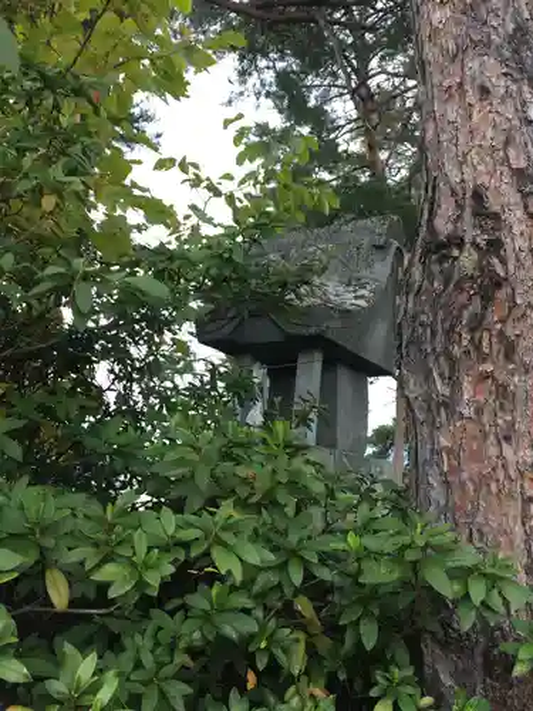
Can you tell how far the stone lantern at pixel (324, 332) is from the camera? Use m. About 3.373 m from the camera.
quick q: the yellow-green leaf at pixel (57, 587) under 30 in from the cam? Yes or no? no
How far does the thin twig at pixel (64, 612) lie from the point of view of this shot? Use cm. 142.0 cm.
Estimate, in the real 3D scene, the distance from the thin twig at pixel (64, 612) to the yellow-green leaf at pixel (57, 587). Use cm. About 7.3 cm, straight-line.
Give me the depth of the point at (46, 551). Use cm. About 135.3 cm.
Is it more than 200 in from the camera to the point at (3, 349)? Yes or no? no
